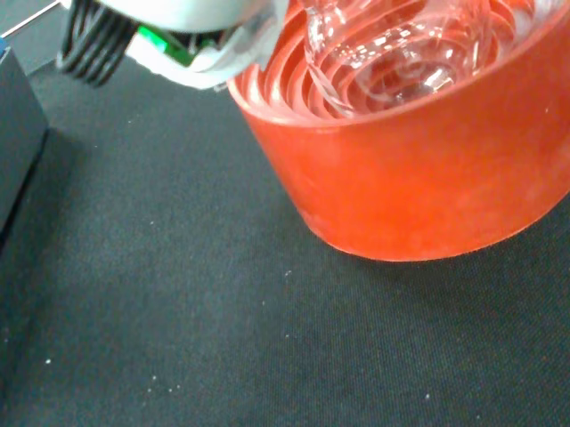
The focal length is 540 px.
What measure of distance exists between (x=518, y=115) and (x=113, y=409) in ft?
0.424

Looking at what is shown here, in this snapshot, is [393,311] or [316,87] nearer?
[393,311]

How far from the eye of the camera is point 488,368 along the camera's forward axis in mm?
119

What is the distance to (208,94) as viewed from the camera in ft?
0.854

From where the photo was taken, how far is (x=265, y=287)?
0.162 metres

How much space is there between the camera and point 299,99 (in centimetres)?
15.7

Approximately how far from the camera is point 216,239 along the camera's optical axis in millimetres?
186

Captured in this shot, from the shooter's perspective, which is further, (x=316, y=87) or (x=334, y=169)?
(x=316, y=87)

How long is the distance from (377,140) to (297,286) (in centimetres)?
5.6

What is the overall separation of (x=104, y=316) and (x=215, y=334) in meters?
0.047

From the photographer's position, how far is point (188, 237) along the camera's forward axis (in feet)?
0.632

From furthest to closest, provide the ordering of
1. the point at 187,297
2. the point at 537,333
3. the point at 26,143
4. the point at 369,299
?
the point at 26,143 > the point at 187,297 > the point at 369,299 > the point at 537,333

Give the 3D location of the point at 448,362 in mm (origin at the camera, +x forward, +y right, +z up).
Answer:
(124, 36, -34)

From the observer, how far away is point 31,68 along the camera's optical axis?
403mm

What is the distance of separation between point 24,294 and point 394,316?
146 millimetres

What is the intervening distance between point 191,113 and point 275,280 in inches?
4.80

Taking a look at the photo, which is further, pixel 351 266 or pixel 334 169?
pixel 351 266

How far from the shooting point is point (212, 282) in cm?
17.2

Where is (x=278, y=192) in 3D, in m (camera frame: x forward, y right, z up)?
(0.190, -0.003, 0.008)

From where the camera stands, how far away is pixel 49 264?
0.710ft

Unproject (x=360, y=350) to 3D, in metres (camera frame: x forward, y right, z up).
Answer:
(0.135, 0.018, -0.034)

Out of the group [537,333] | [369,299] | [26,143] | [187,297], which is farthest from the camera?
[26,143]

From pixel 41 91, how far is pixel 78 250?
0.189 metres
